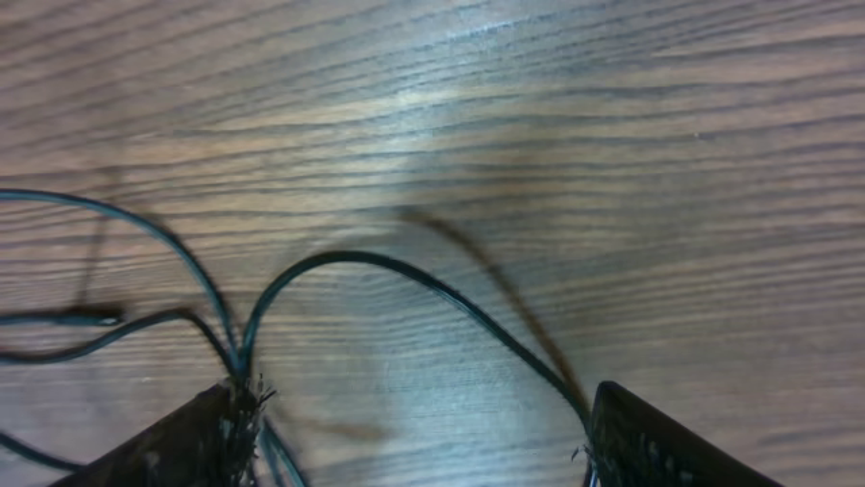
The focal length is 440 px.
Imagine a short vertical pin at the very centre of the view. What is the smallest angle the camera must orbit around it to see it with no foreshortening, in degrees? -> 72°
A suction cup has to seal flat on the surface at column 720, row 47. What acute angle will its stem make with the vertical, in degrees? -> 0°
